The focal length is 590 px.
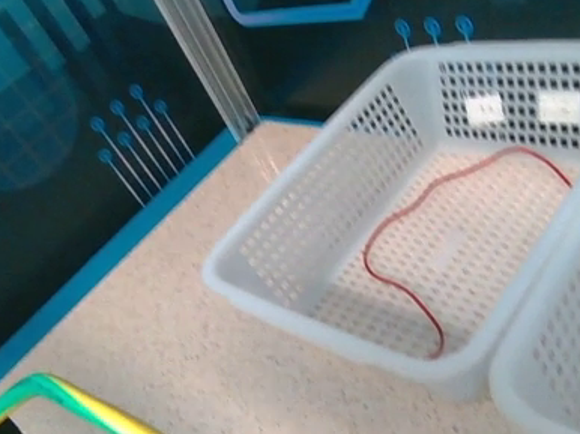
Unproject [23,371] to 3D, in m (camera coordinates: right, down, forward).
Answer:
(-0.314, 0.182, 0.676)

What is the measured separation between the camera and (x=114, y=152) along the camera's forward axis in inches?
32.35

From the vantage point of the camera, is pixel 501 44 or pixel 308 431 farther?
pixel 501 44

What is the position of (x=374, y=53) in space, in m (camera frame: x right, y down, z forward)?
(0.096, -0.185, 0.687)

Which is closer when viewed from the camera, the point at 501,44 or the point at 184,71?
the point at 501,44

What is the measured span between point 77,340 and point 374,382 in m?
0.380

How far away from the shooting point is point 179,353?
0.590 metres

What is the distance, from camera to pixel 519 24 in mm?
548

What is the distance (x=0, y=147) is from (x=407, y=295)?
1.713 ft

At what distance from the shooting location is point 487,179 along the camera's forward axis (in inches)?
22.97

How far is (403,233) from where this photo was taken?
1.891 ft

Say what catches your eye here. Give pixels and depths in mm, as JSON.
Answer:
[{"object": "table", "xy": [244, 383], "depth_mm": 526}]

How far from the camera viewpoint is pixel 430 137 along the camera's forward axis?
0.651 meters

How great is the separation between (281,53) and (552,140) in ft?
1.235

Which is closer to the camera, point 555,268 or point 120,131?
point 555,268

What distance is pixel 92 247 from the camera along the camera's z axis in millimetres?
821

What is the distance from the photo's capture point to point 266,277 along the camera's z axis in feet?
1.752

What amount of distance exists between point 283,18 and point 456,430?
53.6 centimetres
